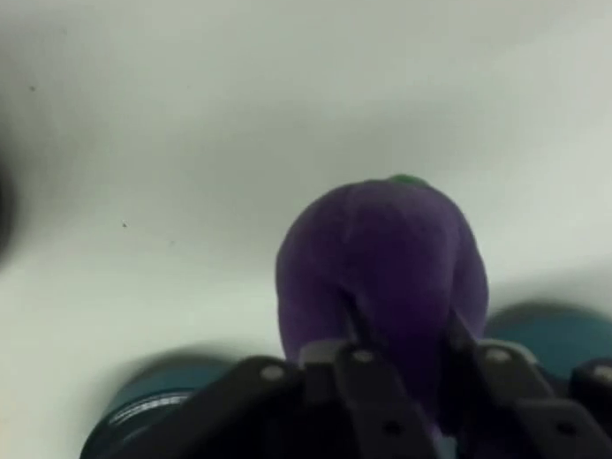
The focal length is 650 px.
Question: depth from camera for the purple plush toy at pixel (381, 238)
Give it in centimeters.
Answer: About 15.1 cm

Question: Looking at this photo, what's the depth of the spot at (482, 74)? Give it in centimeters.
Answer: About 25.4 cm

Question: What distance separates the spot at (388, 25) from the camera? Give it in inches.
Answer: About 9.7 in

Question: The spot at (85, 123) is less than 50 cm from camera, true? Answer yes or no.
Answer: Yes

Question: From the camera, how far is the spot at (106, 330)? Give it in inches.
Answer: About 11.2 in

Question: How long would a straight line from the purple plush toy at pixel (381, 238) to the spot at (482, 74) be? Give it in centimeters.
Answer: About 13.0 cm

